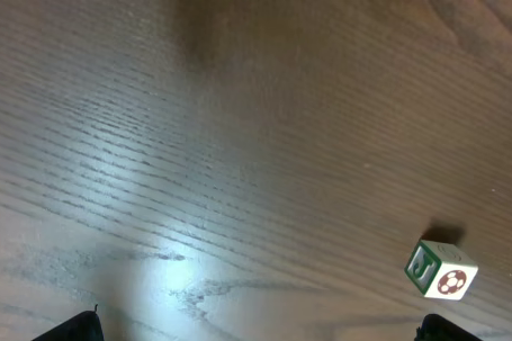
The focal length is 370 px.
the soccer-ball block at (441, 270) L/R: right
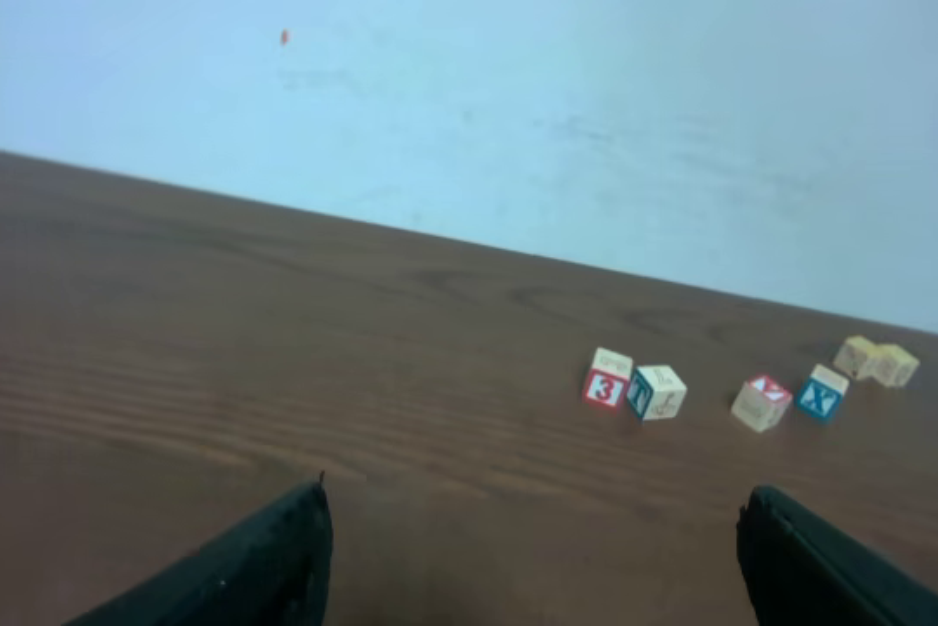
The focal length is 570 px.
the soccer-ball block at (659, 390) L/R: right
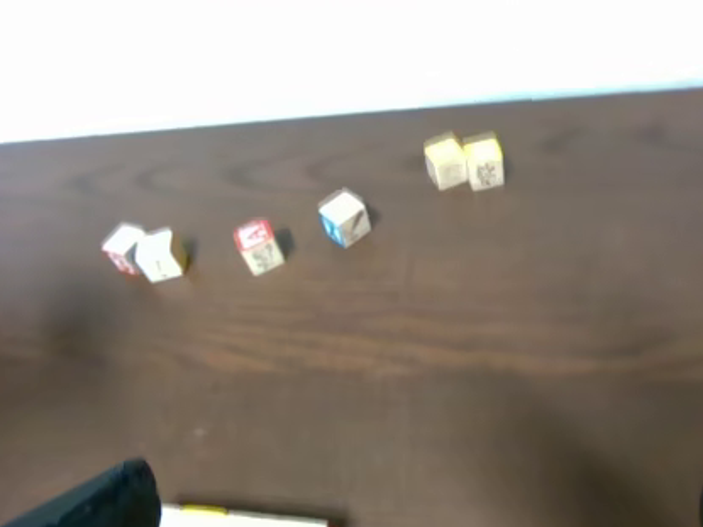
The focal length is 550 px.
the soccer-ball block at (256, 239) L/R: left
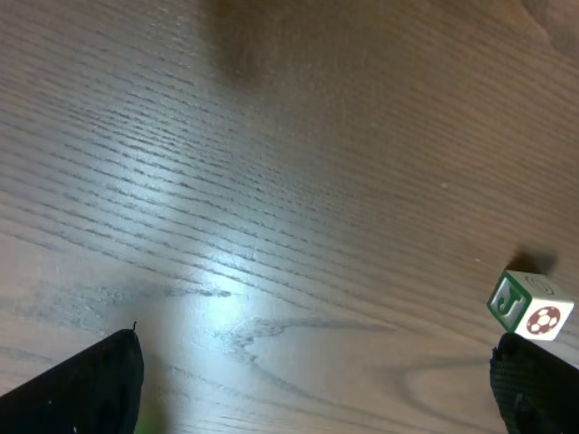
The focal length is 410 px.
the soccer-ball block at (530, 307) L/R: right
